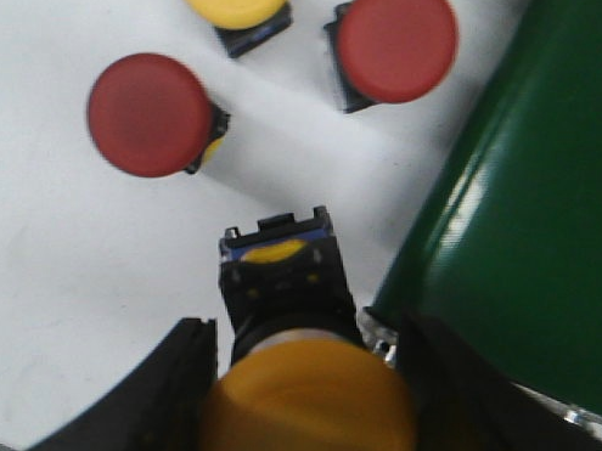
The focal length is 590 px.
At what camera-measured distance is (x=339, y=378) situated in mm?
102

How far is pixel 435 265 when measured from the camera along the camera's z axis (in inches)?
8.11

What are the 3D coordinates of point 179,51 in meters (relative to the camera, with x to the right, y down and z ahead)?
(-0.052, -0.074, 0.256)

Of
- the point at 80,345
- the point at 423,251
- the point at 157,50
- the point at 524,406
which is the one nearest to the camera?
the point at 524,406

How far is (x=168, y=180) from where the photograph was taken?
10.43 inches

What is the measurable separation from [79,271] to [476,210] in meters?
0.174

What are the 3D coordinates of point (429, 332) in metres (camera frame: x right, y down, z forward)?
(0.025, 0.021, 0.115)

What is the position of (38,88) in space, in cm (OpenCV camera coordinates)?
(-11.2, -5.8, 25.6)

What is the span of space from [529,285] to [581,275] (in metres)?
0.019

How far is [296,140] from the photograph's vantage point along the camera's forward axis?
0.265 metres

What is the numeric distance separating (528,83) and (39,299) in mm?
221

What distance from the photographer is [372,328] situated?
212 millimetres

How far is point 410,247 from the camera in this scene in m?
0.212

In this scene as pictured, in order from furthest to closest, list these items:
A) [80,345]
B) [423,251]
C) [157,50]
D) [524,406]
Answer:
[80,345]
[157,50]
[423,251]
[524,406]

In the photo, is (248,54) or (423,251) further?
(248,54)

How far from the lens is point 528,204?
0.670ft

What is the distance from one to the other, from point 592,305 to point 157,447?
0.589ft

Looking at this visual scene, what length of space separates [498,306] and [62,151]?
0.190 m

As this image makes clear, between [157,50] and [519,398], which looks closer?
[519,398]

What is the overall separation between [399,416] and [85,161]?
0.202 m

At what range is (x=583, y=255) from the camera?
0.209 meters

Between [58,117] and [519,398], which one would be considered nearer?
[519,398]

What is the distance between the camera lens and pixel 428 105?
0.264 m
